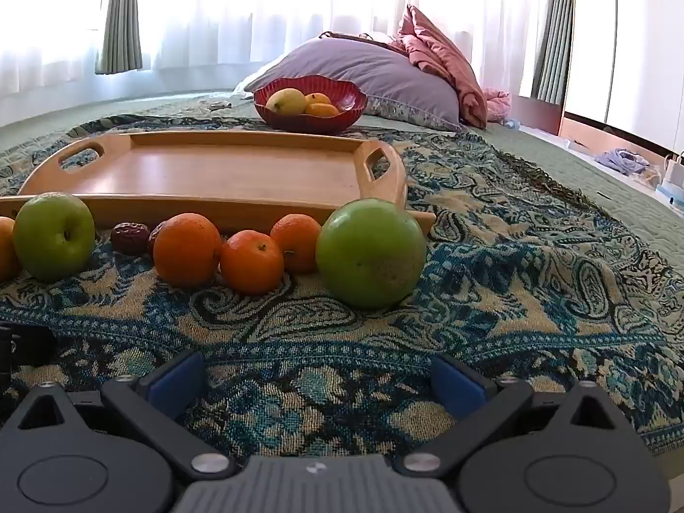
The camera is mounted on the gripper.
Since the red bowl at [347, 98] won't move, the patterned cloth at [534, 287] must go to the left in the image to meet it.
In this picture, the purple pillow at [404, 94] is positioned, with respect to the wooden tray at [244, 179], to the right.
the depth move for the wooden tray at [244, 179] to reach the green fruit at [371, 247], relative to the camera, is closer
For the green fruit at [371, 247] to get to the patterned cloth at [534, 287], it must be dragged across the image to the right.
